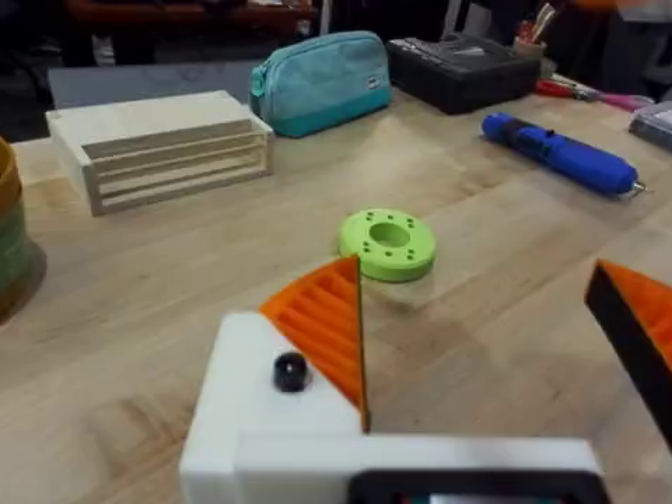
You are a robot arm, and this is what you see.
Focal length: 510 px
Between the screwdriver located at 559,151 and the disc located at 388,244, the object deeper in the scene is the screwdriver.
